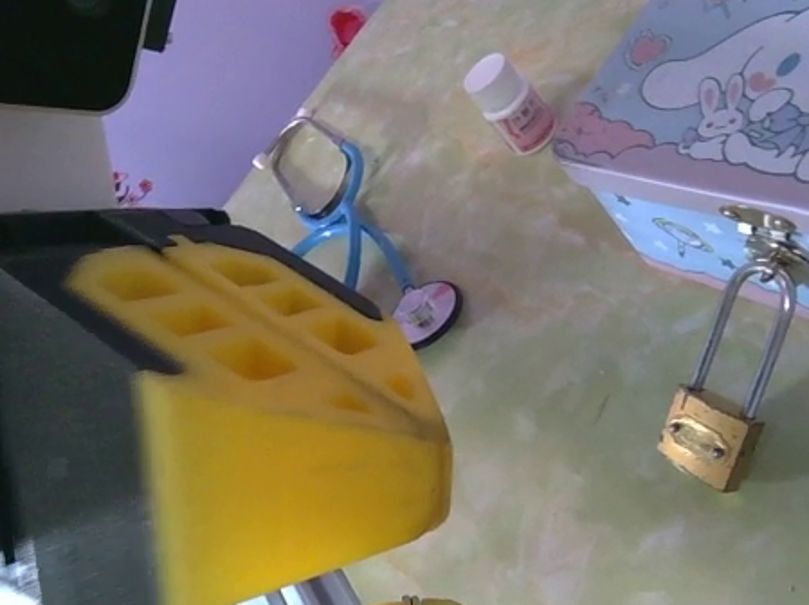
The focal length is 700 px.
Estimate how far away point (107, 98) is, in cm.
12.8
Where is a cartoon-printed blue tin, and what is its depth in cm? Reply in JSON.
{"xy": [790, 81], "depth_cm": 20.1}
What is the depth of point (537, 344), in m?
0.32
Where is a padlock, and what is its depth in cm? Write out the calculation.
Position in the image: (710, 434)
Edges: (697, 475), (769, 260)
Apparent size = √((769 - 697)² + (475 - 260)²) = 227 px
Actual size ≈ 7.2 cm
Depth = focal length × actual size / apparent size = 700 × 7.2 / 227 = 22.2 cm
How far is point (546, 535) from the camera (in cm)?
27.1
